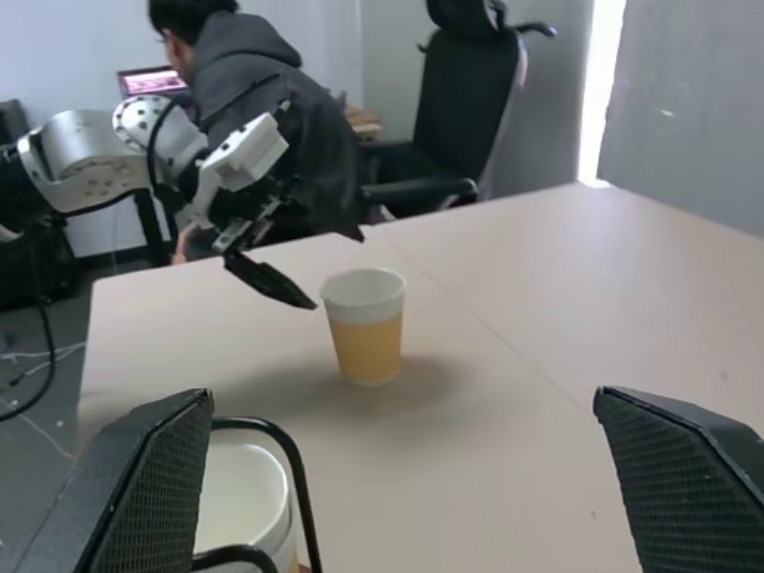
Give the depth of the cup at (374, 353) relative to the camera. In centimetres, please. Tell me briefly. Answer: The cup at (374, 353) lies at roughly 48.2cm from the camera.
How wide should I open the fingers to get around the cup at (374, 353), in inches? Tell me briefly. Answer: The breadth of the cup at (374, 353) is about 2.2in.
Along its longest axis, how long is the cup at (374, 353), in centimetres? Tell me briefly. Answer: The object referred to as the cup at (374, 353) is roughly 9.9cm long.
